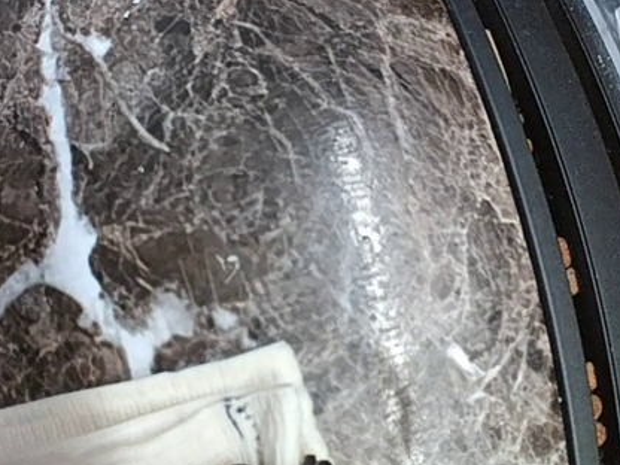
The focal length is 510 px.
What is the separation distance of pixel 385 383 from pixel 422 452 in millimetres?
19

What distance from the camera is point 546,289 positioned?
12.5 centimetres

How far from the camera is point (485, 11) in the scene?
0.144 meters

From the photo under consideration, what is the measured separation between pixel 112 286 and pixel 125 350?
0.048 ft

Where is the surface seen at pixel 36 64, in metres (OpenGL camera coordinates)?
(-0.072, 0.044, -0.117)

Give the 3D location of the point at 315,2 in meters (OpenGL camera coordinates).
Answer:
(0.002, 0.065, -0.134)

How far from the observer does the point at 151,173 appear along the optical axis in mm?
116

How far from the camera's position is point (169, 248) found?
112mm

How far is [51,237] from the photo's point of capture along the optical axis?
108mm

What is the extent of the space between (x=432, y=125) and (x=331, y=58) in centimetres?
3.2

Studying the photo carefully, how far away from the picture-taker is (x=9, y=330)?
10.1 centimetres

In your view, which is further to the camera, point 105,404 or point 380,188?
point 380,188

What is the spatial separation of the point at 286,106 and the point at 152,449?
3.40 inches

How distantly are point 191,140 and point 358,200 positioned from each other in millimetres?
43

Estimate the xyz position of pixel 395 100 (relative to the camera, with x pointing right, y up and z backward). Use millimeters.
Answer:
(23, 34, -130)

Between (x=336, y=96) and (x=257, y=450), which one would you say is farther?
(x=336, y=96)

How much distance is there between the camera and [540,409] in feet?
0.385

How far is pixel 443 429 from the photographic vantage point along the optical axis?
4.43 inches

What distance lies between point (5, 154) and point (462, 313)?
0.393 ft

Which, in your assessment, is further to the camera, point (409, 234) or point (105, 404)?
point (409, 234)

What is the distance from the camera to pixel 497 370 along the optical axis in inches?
4.64
